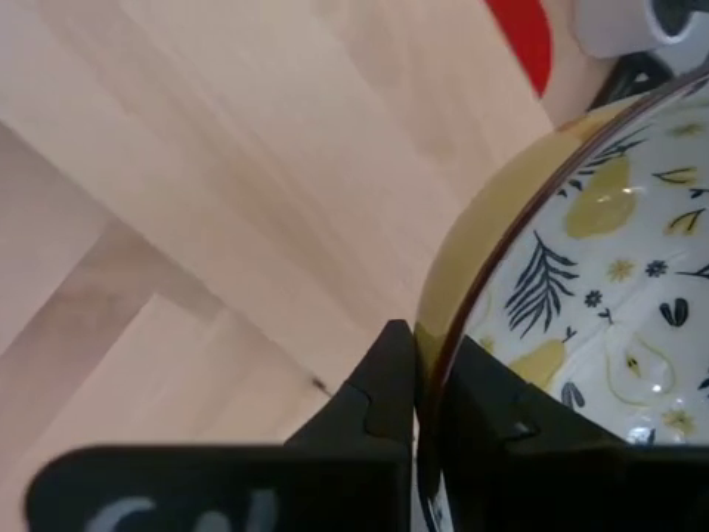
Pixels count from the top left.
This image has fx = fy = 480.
* **point (x=381, y=423) camera range:** 6.0 cm
* **point (x=370, y=235) minus point (x=124, y=89) depth:** 6.4 cm
* **camera depth of point (x=693, y=200):** 12.5 cm
* **measured depth of point (x=124, y=212):** 17.6 cm
